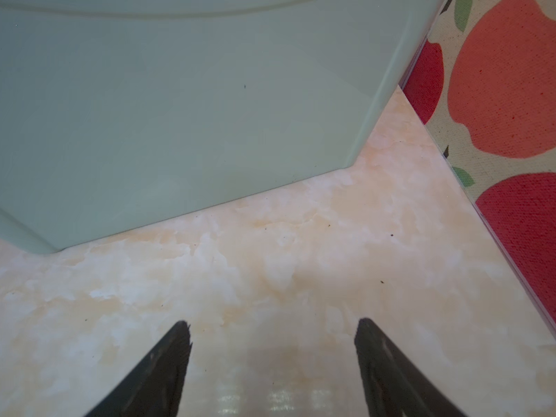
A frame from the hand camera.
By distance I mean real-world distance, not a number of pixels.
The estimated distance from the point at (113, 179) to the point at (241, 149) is 3.3 inches.
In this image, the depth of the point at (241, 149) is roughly 6.6 inches.
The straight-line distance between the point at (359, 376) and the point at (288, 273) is 2.9 inches.
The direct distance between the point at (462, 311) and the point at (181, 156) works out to 9.0 inches.
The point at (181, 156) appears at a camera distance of 5.9 inches.
